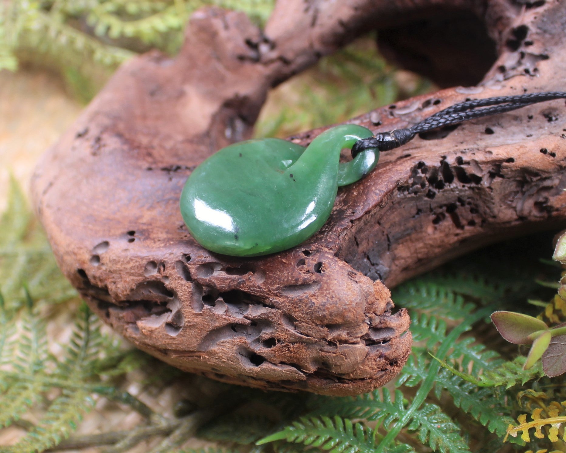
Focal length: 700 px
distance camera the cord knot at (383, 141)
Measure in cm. It's about 14.9 centimeters away.
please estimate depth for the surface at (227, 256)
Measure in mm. Somewhere near 143 millimeters.
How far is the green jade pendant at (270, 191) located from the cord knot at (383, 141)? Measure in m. Roughly 0.027 meters.
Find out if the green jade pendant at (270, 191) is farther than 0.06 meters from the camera yes
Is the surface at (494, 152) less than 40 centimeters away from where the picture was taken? yes
